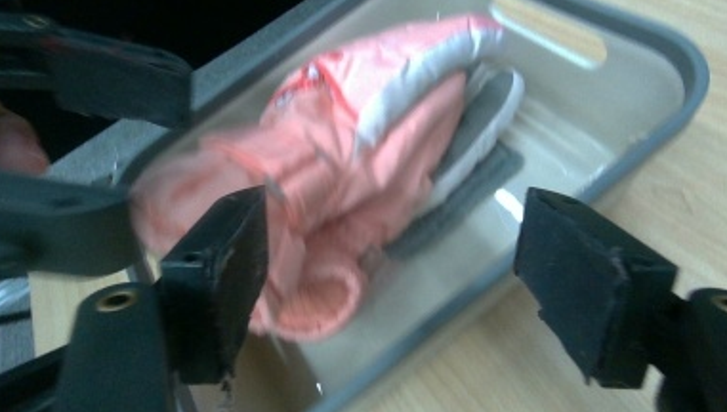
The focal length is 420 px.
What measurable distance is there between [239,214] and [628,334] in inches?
2.82

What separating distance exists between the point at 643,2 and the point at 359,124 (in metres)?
0.269

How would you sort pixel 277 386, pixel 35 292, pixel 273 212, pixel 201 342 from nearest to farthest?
pixel 201 342 < pixel 273 212 < pixel 277 386 < pixel 35 292

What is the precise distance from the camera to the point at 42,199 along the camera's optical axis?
8.0cm

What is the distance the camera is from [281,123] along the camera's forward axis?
16.7cm

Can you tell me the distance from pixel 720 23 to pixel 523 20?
0.144m

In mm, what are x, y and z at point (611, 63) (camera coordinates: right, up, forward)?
(127, 73, 213)

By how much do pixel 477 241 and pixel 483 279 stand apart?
9.8 centimetres

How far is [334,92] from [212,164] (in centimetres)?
6.6

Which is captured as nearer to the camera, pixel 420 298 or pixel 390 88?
pixel 390 88

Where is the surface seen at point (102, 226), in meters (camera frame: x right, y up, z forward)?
(-0.055, -0.004, 0.086)

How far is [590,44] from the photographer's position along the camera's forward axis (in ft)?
0.716

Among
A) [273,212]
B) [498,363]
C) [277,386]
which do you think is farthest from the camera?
[277,386]

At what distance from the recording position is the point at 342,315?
0.180 m

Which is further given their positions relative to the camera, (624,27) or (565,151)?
(565,151)

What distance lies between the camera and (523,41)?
257 millimetres

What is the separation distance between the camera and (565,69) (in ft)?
0.799

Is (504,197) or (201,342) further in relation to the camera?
(504,197)

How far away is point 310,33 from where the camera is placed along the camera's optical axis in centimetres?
26.3

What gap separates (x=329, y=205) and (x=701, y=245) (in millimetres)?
201

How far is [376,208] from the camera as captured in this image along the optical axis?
197mm

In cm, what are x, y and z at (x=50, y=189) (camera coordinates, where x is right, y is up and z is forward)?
(-6.4, 0.3, 8.3)

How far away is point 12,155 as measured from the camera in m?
0.134
